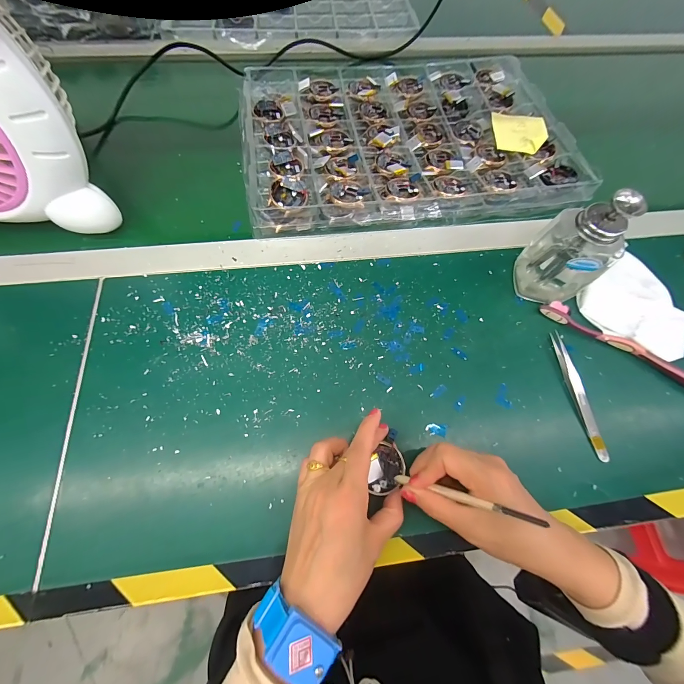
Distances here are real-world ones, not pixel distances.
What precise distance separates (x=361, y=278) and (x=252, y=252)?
0.13 meters

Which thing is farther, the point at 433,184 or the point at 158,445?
the point at 433,184

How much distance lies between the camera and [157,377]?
29.8cm

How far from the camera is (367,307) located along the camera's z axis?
13.37 inches

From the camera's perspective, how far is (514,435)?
0.29 m

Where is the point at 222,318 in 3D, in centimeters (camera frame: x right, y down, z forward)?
(-12.7, -2.5, 32.6)

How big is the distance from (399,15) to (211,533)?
847 mm

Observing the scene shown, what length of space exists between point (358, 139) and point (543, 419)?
41.0 cm

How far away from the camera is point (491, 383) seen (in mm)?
311

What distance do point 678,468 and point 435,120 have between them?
20.06 inches

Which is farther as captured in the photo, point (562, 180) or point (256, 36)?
point (256, 36)

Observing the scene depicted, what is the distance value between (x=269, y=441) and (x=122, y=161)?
50.1 centimetres

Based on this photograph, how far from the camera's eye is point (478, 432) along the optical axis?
292 millimetres

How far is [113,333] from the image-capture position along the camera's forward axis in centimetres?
31.2

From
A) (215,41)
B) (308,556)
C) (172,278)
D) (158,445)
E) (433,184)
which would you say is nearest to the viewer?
(308,556)

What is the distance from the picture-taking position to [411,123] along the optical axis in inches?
17.74

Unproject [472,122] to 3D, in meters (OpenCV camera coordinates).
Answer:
(0.191, -0.320, 0.447)

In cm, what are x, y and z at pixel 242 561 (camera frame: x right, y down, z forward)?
(-7.9, 17.5, 24.4)

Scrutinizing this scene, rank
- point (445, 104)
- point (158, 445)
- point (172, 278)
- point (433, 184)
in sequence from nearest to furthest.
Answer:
point (158, 445) < point (172, 278) < point (433, 184) < point (445, 104)

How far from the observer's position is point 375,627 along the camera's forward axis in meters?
0.31

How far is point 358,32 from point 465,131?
0.946ft

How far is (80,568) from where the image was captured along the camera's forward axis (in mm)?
236

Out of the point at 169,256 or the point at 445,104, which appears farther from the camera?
the point at 445,104
